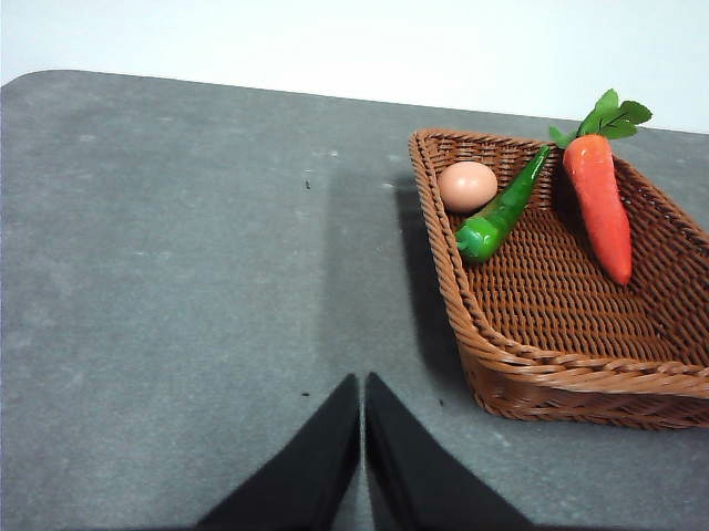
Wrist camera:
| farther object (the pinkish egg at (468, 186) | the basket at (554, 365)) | the pinkish egg |
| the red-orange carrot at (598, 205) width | 3.2 centimeters |
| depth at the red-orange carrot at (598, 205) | 40.3 centimeters |
